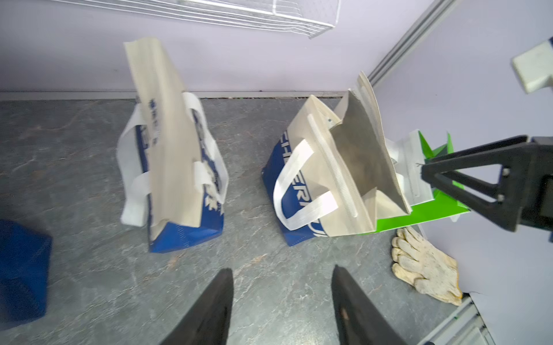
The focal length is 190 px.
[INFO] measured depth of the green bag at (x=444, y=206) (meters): 0.301
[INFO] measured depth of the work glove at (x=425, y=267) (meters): 0.544
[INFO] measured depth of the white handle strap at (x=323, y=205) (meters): 0.279
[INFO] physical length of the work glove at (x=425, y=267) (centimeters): 24.3
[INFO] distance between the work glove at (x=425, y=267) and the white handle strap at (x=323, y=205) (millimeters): 484
